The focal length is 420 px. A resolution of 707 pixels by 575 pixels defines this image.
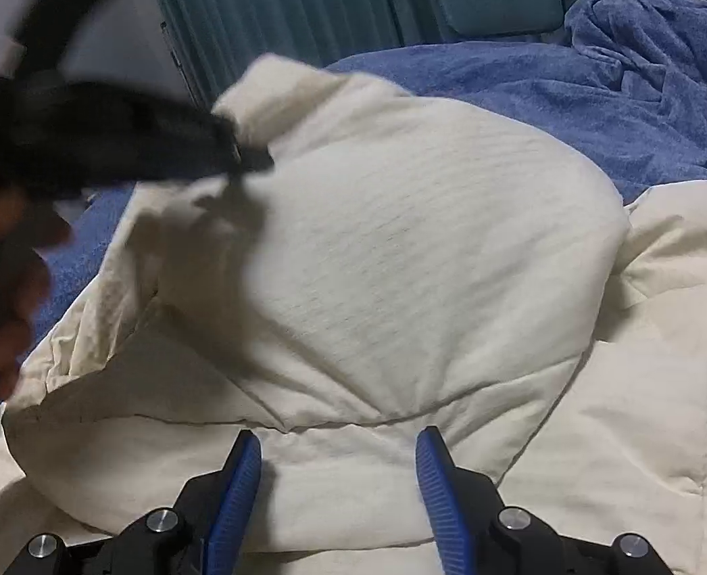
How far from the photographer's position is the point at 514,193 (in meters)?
0.139

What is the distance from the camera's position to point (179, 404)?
0.136m

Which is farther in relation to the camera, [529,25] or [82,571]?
[529,25]

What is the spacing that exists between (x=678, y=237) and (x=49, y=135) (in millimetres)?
248

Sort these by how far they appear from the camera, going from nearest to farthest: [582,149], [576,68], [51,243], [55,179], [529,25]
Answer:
[55,179], [51,243], [582,149], [576,68], [529,25]

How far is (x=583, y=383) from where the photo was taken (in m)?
0.127

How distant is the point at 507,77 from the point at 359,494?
0.580 metres

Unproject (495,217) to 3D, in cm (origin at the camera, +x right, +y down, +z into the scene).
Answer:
(4.8, -2.5, 13.5)

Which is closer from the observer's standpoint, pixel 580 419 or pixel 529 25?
pixel 580 419

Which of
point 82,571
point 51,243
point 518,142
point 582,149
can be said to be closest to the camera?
point 82,571

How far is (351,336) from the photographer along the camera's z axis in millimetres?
129

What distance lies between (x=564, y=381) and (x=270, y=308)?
100mm

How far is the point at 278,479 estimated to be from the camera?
0.115 m

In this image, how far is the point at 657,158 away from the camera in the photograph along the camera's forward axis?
0.943 ft

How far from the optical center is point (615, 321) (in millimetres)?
148

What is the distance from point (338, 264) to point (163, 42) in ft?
8.223

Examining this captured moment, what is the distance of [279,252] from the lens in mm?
144

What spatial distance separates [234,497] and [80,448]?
8.4 centimetres

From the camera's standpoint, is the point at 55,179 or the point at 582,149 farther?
the point at 582,149

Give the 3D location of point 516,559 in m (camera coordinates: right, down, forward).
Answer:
(0.031, 0.049, 0.061)

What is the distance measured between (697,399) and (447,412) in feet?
0.304

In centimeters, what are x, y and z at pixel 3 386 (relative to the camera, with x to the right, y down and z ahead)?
(-12.2, 3.0, 10.4)

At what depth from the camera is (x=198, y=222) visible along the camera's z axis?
0.157 m
